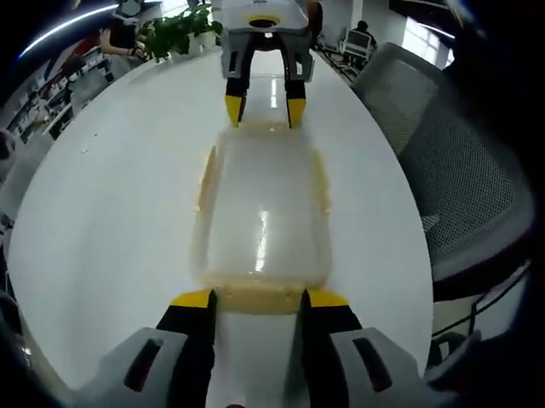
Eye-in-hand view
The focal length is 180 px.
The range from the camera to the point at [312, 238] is 14.8 cm.
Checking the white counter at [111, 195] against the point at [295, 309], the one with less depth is the point at [295, 309].
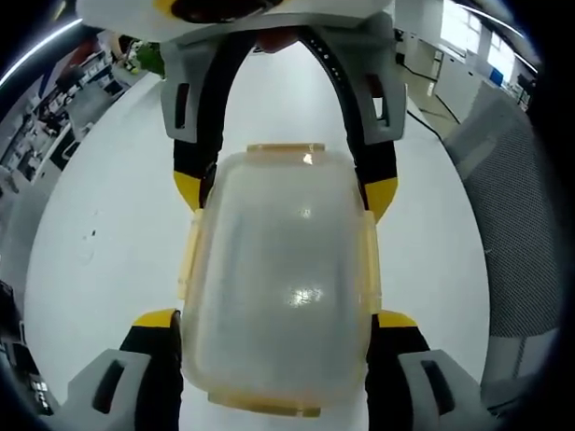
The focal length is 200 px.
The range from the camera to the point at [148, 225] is 21.5 cm.
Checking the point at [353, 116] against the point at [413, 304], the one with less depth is the point at [353, 116].
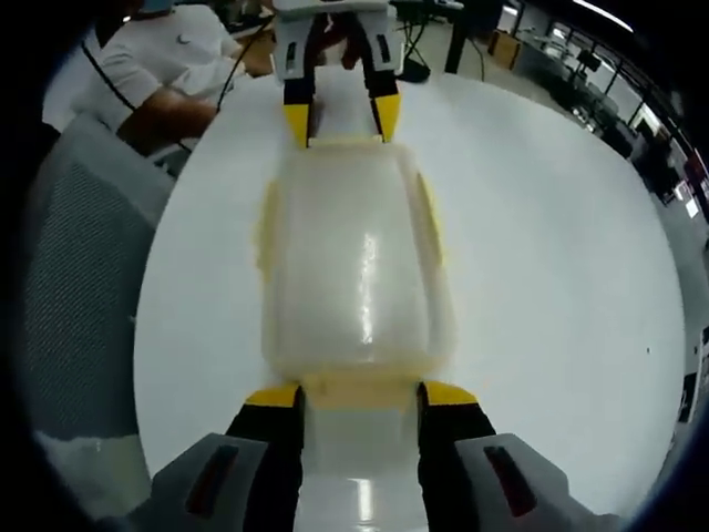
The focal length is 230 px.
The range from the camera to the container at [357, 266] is 14.8 cm.
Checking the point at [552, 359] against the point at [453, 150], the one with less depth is the point at [552, 359].
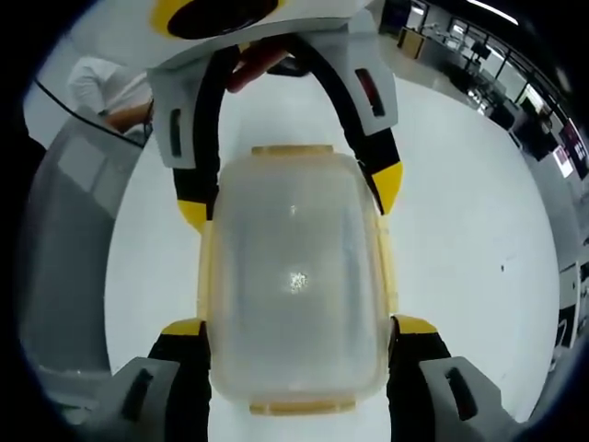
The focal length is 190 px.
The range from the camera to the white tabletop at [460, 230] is 19.7 cm.
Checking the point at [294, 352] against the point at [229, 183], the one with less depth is the point at [294, 352].
